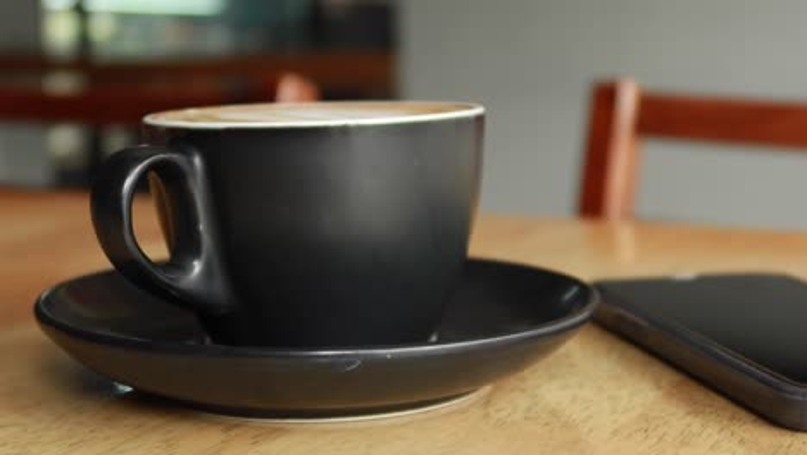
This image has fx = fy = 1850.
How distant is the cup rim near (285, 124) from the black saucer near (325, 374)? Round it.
8 centimetres
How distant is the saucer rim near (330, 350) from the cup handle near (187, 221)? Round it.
7 centimetres
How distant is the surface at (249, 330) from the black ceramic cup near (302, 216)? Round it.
4 centimetres
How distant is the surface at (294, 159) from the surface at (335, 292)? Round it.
4 centimetres
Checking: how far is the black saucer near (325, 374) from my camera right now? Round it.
47 centimetres
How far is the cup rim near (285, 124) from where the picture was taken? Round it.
51 centimetres
